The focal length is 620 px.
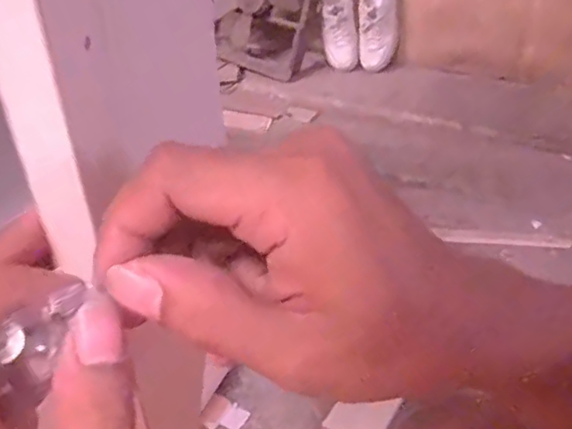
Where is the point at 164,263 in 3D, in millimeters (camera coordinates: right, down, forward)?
(-36, 15, 182)

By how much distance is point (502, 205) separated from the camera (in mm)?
1360

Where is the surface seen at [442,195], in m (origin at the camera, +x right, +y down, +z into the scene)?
(0.342, -0.042, 1.360)

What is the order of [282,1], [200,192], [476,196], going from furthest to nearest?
[282,1]
[476,196]
[200,192]

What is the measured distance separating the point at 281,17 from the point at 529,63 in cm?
70.9

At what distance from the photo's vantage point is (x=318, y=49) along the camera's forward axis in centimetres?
186.7

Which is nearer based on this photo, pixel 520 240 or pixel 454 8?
pixel 520 240

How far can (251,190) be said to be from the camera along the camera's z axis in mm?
168

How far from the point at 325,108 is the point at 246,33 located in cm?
36.3

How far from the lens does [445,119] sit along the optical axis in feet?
5.302

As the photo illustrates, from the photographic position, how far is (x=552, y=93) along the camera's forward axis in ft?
5.491

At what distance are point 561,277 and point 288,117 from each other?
84.9 centimetres

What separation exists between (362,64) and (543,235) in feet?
2.719

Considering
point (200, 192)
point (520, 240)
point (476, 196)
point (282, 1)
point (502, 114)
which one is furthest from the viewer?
point (282, 1)

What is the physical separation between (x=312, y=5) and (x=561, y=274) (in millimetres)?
1048

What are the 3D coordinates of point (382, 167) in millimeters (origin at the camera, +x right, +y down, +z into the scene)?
(230, -112, 1481)

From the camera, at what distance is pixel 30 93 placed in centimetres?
18.5

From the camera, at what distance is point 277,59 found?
6.142ft

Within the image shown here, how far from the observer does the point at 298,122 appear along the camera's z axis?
1.724m

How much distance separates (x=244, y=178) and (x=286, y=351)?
5.2 cm

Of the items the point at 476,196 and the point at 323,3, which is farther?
the point at 323,3

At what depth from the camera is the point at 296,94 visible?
180.0 cm
